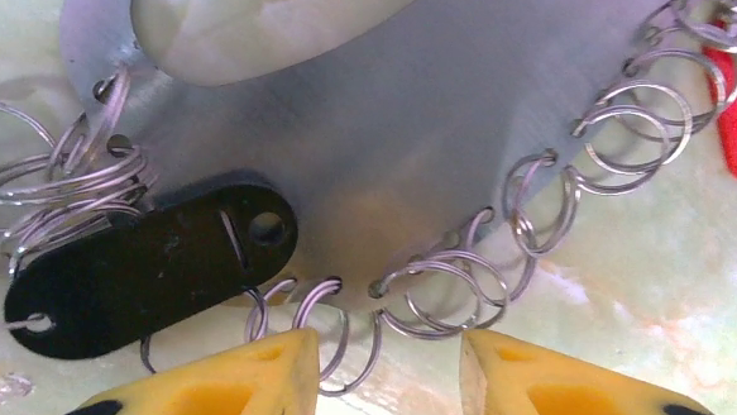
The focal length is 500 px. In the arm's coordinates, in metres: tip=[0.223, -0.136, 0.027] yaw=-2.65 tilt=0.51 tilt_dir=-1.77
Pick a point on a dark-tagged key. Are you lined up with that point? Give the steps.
Dark-tagged key: pixel (123, 282)
Spot straight below the gripper: (365, 293)
Offset right in the image ≈ -0.046 m
Offset up in the image ≈ 0.011 m
Image right, in the arm's axes = (cos(yaw), sin(yaw)) = (cos(-2.65), sin(-2.65)) = (-0.882, -0.472)
Image up, in the arm's axes = (-sin(yaw), cos(yaw)) = (0.472, -0.882)
Move = offset right * image right + offset up * image up = -0.046 * (-0.882, -0.472) + 0.011 * (0.472, -0.882) = (0.046, 0.012) m
New position = tip + move = (0.223, -0.136) + (0.046, 0.012) = (0.269, -0.124) m
Length of the move = sqrt(0.046^2 + 0.012^2) = 0.048 m
Lined up (within 0.02 m)? 0.048 >= 0.02, so no
